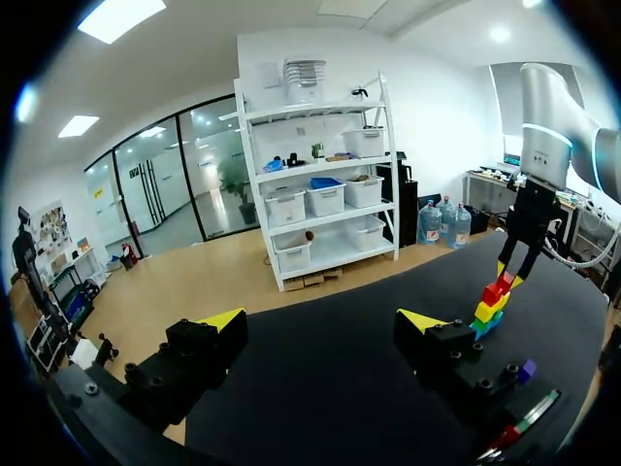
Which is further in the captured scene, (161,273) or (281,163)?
(161,273)

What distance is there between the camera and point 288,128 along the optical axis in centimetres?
166.7

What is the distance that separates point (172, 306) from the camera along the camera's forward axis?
5.153ft

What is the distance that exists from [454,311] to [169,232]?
3.746 meters

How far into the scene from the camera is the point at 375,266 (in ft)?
6.087

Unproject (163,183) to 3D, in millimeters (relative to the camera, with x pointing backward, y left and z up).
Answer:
(-2473, 2486, 849)

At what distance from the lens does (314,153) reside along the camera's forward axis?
60.59 inches

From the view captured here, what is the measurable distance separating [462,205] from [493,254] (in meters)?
1.636

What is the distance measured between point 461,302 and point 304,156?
1753mm

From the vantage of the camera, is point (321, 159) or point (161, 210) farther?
point (161, 210)

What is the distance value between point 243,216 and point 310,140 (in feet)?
6.001

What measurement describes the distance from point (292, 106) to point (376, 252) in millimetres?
1413

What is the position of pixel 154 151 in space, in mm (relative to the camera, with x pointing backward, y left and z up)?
(-2211, 2587, 1339)

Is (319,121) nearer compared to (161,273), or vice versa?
(319,121)

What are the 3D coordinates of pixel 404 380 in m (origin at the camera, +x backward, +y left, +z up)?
(-0.266, -0.144, -0.245)

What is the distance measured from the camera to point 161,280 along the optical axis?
2018 millimetres

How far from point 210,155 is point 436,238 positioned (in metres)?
3.206

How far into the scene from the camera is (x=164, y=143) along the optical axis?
2.221m

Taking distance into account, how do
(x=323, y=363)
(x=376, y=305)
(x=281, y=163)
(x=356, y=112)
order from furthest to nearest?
(x=356, y=112), (x=281, y=163), (x=376, y=305), (x=323, y=363)

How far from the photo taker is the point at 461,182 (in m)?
2.334

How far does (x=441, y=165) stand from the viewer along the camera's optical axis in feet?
7.142

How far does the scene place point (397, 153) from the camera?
188.5cm

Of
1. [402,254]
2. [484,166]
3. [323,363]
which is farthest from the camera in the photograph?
[484,166]
